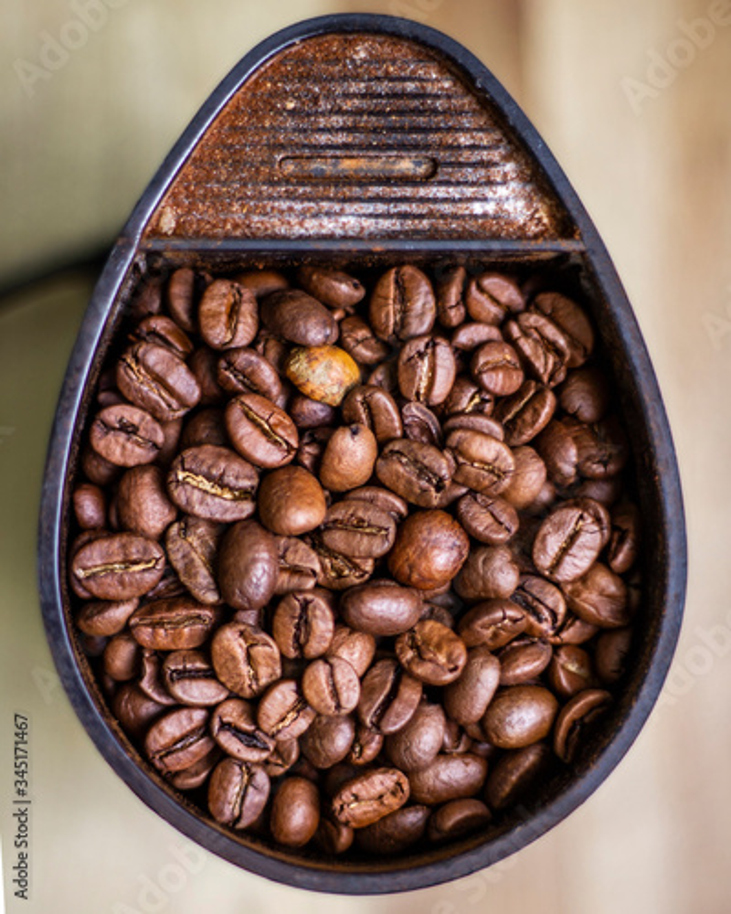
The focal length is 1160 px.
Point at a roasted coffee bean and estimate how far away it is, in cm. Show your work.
Position in the image: (117, 565)
Endpoints: (72, 571), (163, 562)
Apparent size = √((163 − 72)² + (571 − 562)²) = 91 px
True size ≈ 1.1 cm
Depth = focal length × true size / apparent size = 1160 × 1.1 / 91 = 14.0 cm
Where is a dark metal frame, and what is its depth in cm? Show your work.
Position in the image: (631, 395)
Endpoints: (375, 15), (390, 885)
Apparent size = √((390 − 375)² + (885 − 15)²) = 870 px
True size ≈ 10.3 cm
Depth = focal length × true size / apparent size = 1160 × 10.3 / 870 = 13.7 cm
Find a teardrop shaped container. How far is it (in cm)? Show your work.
Position in the image: (368, 205)
Endpoints: (346, 15), (412, 885)
Apparent size = √((412 − 346)² + (885 − 15)²) = 872 px
True size ≈ 10.7 cm
Depth = focal length × true size / apparent size = 1160 × 10.7 / 872 = 14.2 cm
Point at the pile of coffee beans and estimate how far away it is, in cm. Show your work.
Position in the image: (355, 545)
Endpoints: (311, 265), (399, 847)
Apparent size = √((399 − 311)² + (847 − 265)²) = 589 px
True size ≈ 7.4 cm
Depth = focal length × true size / apparent size = 1160 × 7.4 / 589 = 14.6 cm
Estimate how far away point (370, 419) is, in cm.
14.7
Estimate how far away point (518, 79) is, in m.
0.17
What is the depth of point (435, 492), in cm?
14.4
